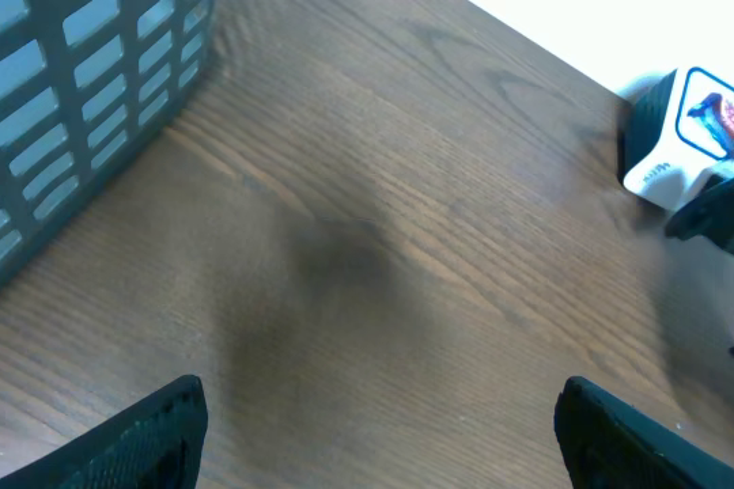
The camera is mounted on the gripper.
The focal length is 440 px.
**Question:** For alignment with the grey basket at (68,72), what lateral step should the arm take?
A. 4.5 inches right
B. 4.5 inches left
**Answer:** B. 4.5 inches left

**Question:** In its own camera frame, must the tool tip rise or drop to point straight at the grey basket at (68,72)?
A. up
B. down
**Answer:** A. up

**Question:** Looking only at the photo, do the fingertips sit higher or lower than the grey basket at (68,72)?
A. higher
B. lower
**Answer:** B. lower

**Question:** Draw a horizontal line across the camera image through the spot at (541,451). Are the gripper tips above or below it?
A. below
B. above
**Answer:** B. above

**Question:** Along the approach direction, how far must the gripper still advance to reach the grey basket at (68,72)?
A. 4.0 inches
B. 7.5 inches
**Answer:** A. 4.0 inches

